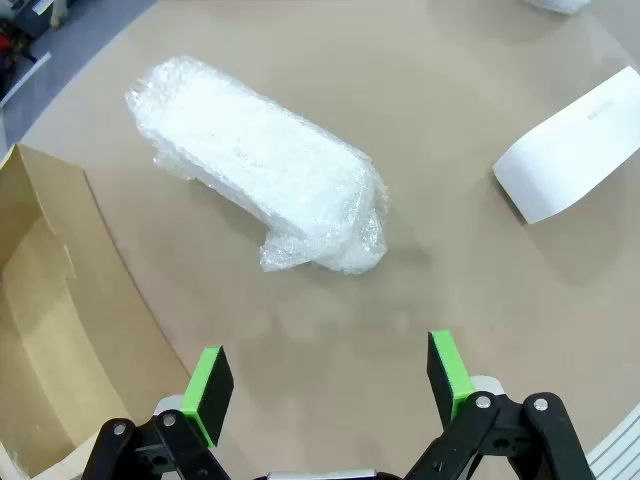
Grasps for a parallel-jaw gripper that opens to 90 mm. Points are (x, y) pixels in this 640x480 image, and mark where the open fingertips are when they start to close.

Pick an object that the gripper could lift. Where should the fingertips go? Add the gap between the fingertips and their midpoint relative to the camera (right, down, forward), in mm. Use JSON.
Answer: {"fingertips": [[200, 203], [293, 105]], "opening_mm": 84, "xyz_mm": [-47, -57, 216]}

